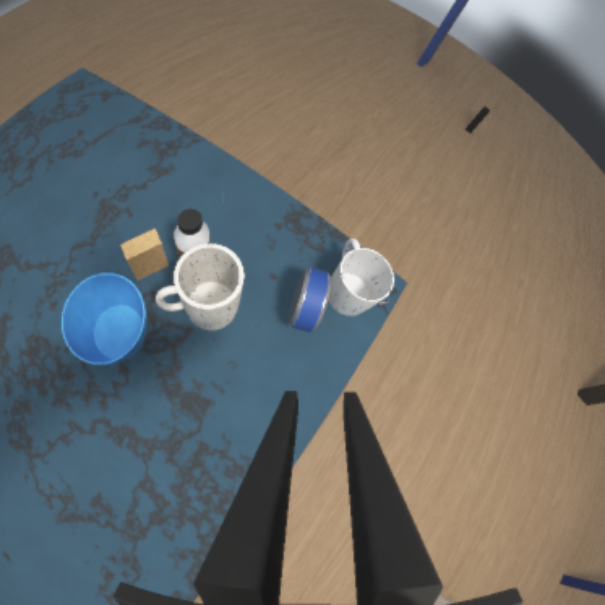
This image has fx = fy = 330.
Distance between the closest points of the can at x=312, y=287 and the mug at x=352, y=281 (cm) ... 0.9
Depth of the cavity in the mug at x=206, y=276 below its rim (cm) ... 10.0
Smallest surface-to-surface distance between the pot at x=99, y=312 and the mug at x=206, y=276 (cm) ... 1.5
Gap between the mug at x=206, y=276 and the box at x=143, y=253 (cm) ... 4.9
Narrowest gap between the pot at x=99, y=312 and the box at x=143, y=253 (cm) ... 2.3
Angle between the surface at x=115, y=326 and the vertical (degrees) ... 90
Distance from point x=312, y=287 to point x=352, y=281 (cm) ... 13.1
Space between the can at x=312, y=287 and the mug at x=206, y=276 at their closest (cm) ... 7.0
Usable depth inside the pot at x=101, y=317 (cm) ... 7.1
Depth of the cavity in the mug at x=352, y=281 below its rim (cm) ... 7.5
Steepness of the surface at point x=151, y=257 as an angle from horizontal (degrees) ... 89
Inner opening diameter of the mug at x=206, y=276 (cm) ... 7.1
